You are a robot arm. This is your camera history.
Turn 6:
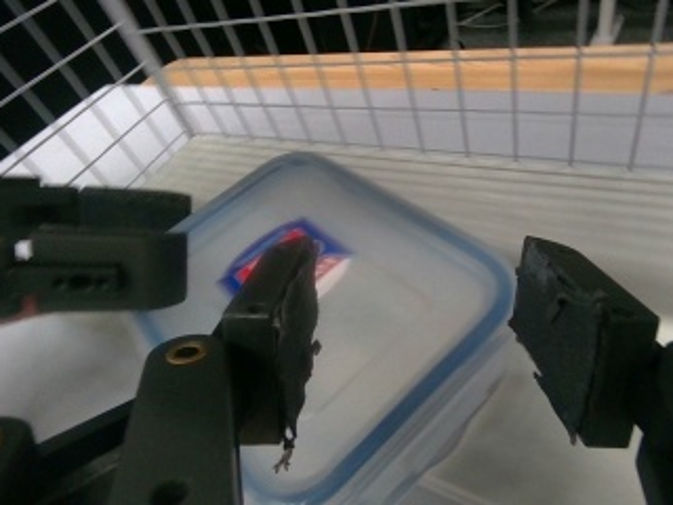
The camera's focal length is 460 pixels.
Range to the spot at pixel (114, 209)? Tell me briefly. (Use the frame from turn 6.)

Approximately 17.9 centimetres.

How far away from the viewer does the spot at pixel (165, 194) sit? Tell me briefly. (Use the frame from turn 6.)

Around 18.6 centimetres.

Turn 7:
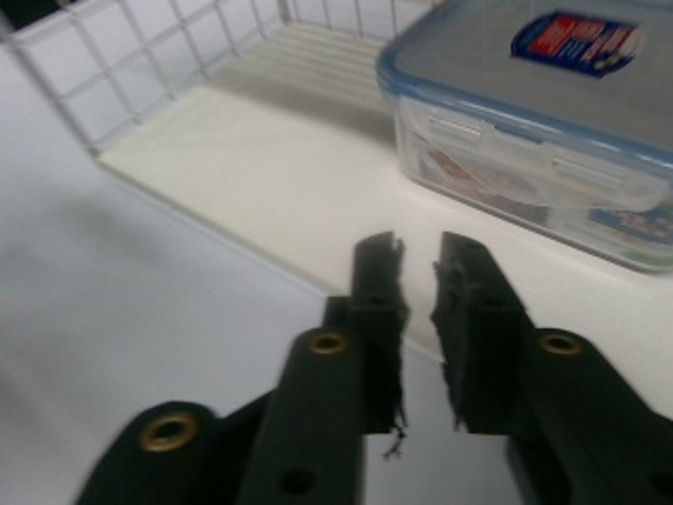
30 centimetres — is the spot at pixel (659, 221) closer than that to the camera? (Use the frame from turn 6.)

Yes.

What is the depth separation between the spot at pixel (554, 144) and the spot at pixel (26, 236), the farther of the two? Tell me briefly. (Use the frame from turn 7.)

Just about 10.7 centimetres.

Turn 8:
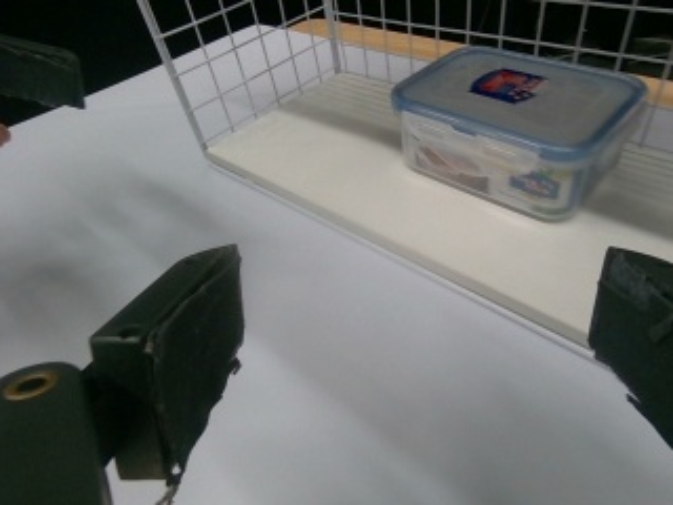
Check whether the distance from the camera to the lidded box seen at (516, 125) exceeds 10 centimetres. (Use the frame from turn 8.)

Yes.

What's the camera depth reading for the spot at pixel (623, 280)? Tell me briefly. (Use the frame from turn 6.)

It's 16.3 centimetres away.

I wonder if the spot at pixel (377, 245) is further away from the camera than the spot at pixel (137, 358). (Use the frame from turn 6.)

No.

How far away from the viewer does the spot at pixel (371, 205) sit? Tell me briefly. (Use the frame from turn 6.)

Depth: 17.4 centimetres.

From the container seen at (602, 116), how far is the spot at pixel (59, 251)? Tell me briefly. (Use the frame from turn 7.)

Straight line: 22.8 centimetres.

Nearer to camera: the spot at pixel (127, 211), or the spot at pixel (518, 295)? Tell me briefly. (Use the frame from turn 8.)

That would be the spot at pixel (518, 295).

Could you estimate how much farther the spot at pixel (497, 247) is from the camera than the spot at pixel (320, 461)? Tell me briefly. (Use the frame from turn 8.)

5.0 centimetres.

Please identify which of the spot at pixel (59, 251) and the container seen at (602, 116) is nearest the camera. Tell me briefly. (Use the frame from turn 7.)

The container seen at (602, 116), I think.

